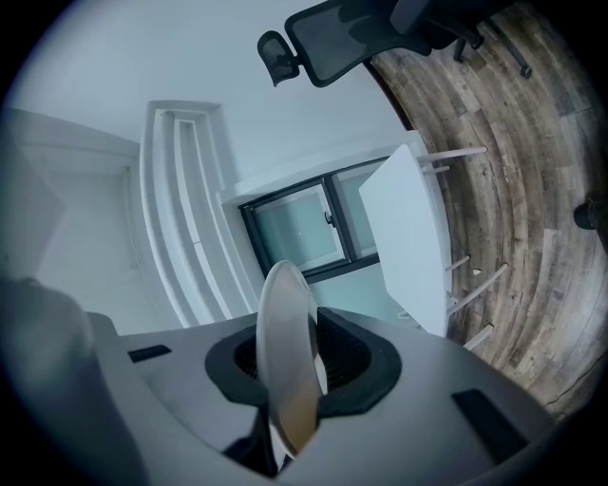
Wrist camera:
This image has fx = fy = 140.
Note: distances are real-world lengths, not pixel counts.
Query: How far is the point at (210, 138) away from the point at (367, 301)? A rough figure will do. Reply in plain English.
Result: Roughly 2277 mm in a straight line.
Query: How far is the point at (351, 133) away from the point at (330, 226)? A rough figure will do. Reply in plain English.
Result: Roughly 827 mm in a straight line.
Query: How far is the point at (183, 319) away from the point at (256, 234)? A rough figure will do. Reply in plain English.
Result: Roughly 917 mm in a straight line.
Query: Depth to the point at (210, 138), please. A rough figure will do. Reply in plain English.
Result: Maybe 1015 mm.
